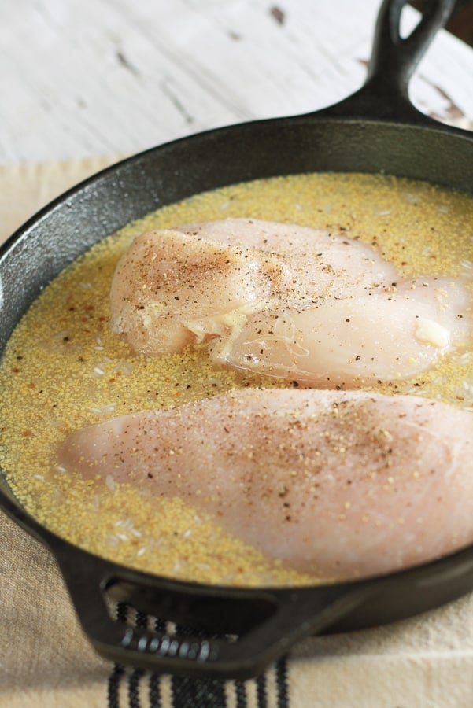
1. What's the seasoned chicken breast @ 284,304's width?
About 7.7 centimetres.
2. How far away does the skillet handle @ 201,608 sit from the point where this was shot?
About 56.9 centimetres.
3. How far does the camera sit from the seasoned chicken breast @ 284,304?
Close to 69.7 centimetres.
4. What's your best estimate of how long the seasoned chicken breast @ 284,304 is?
That's around 18.1 centimetres.
